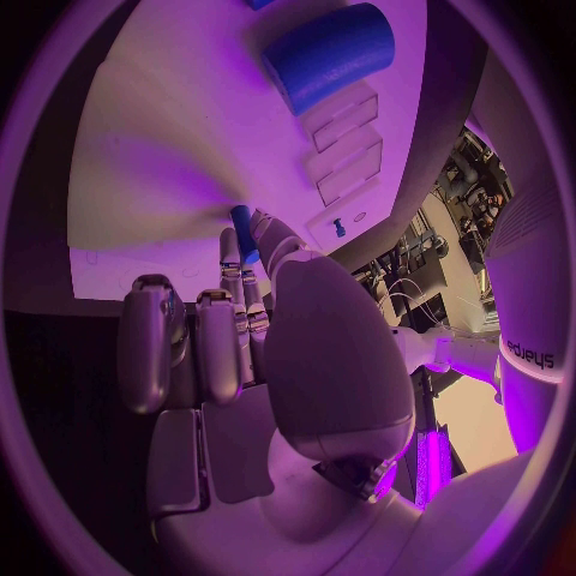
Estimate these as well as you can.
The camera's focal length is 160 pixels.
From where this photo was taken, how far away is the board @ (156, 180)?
7.8 centimeters
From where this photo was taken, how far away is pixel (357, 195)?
17.9 centimeters
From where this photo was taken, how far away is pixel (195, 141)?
7.3 centimeters
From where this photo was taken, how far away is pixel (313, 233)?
22.4 centimeters
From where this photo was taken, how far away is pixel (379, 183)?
17.0 centimeters
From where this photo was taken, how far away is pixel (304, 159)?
11.9 centimeters
